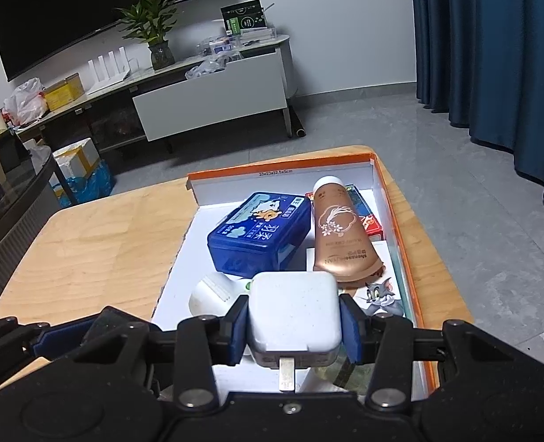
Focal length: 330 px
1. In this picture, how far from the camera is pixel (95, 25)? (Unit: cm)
Pixel (95, 25) has a depth from the camera of 127.9 cm.
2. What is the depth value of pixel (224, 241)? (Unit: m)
Pixel (224, 241) sits 0.257 m from the camera.
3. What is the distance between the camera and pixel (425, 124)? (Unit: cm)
The z-distance from the camera to pixel (425, 124) is 134.9 cm.
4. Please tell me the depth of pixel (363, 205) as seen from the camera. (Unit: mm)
The camera is separated from pixel (363, 205) by 324 mm.
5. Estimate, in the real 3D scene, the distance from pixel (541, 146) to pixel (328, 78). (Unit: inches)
Pixel (328, 78) lies at a distance from pixel (541, 146) of about 44.9 in.
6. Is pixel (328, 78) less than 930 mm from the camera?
no
